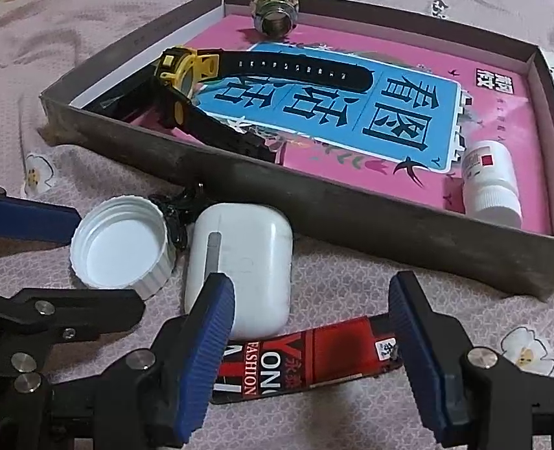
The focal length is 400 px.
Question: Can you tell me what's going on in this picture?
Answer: A gripper reaches over a patterned cloth holding an earbud case, a ridged cap and a narrow printed item, beside a shallow box with a watch and a small bottle in it.

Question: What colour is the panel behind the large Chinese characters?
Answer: Bright blue

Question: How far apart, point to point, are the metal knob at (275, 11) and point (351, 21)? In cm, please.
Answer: 7.3 centimetres

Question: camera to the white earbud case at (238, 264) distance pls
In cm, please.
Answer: 16.1 centimetres

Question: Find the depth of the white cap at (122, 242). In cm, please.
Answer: 18.3 centimetres

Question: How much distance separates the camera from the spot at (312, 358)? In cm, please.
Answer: 14.5 centimetres

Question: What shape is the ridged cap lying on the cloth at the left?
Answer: It is round.

